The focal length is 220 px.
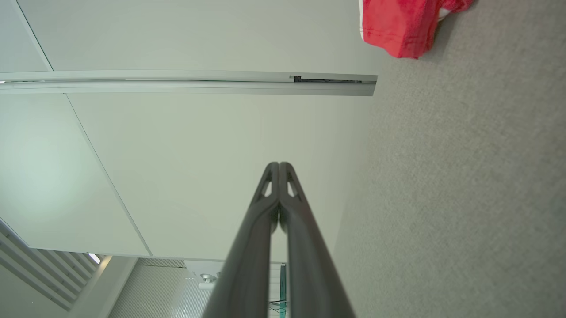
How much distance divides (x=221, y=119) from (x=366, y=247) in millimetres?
570

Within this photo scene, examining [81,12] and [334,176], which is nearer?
[81,12]

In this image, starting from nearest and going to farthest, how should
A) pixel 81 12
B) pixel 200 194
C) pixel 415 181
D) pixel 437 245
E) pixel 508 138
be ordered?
1. pixel 508 138
2. pixel 437 245
3. pixel 415 181
4. pixel 81 12
5. pixel 200 194

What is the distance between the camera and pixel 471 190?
15.8 cm

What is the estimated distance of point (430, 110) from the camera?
0.672 feet

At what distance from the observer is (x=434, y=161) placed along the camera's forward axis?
19.8 centimetres

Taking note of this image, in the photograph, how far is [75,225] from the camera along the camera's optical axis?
43.48 inches

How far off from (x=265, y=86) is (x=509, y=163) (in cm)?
60.0

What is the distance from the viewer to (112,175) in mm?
890

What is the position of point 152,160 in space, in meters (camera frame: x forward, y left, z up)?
(0.834, 0.497, -0.021)

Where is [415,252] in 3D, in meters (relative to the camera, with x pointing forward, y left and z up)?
(0.221, -0.140, -0.101)

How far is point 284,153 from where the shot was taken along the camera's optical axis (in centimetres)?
79.5

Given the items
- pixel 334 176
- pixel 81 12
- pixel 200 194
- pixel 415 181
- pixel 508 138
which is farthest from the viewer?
pixel 200 194

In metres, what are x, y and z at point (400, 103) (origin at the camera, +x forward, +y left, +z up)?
(0.263, -0.147, 0.064)

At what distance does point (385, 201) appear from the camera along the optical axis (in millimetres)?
291

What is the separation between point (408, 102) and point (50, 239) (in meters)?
1.851

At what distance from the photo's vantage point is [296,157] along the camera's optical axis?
2.634 ft

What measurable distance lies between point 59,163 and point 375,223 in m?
1.192

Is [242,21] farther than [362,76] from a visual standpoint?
No

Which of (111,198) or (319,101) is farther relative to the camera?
(111,198)

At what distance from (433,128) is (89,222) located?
1.483 metres

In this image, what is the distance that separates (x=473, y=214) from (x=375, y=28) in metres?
0.226

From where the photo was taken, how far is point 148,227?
3.575 ft
